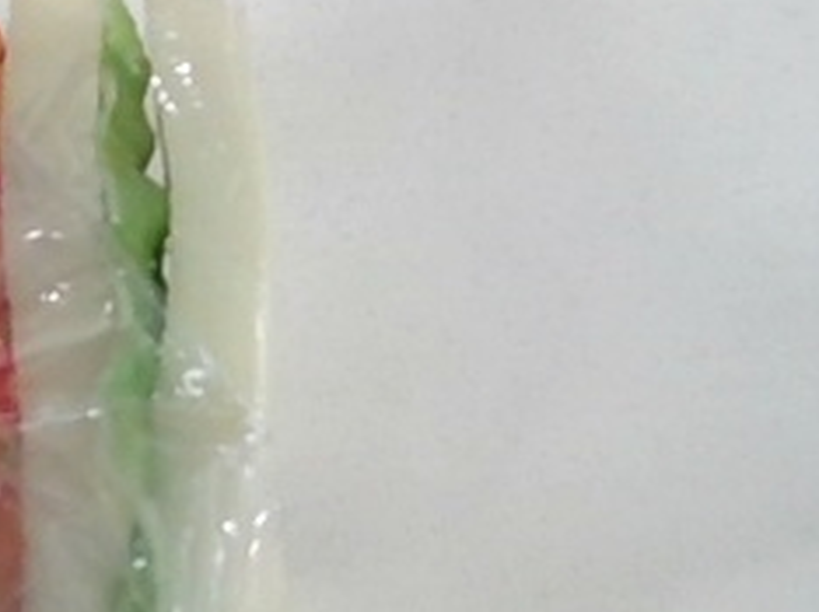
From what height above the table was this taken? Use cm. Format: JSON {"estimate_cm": 27.3}
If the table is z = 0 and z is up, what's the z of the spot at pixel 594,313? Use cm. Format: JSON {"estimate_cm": 0.0}
